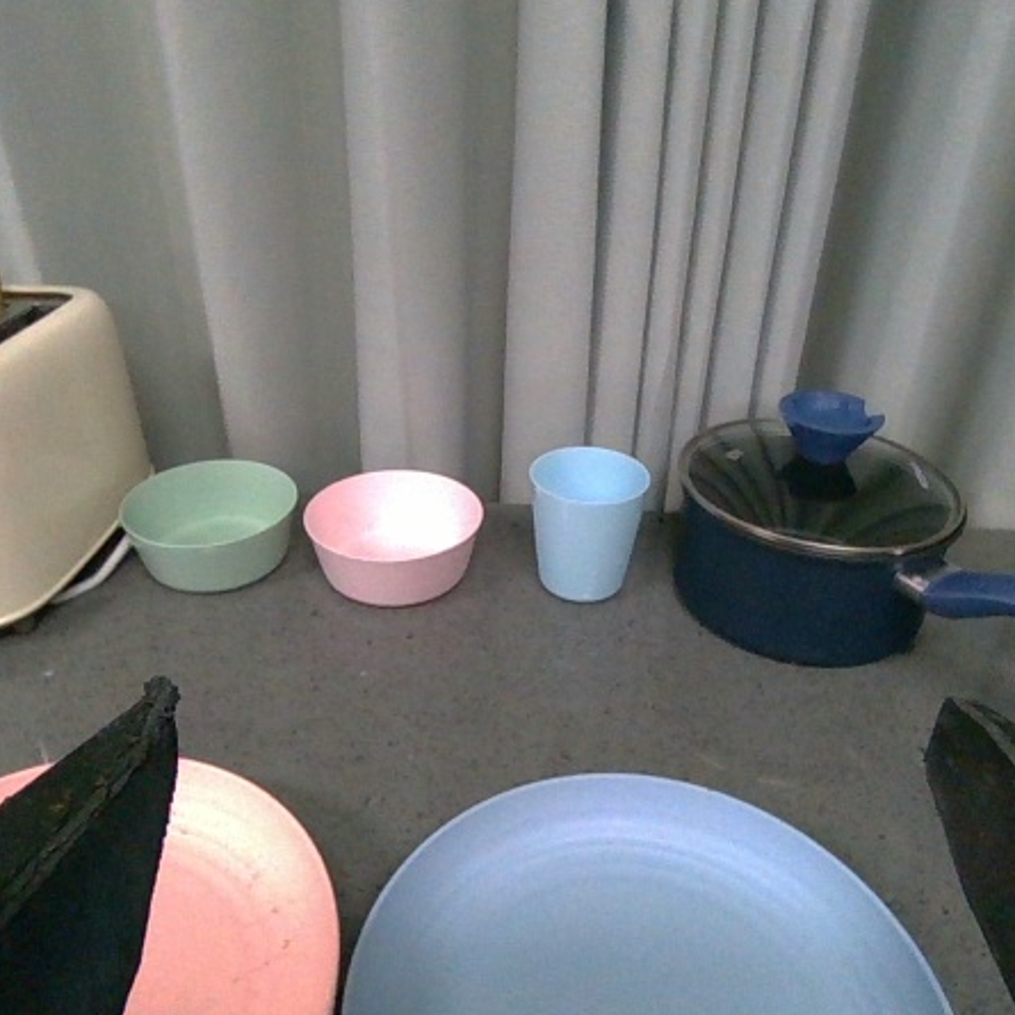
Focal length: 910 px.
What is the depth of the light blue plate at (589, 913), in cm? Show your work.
True size ≈ 20.9 cm
Opposite edges: (370, 915), (892, 915)
Size in the image = 892 - 370 = 522 px
Distance = focal length · true size / size in the image = 910 · 20.9 / 522 = 36.4 cm
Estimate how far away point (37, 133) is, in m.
0.589
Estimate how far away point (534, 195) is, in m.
0.568
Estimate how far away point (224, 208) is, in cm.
59.2
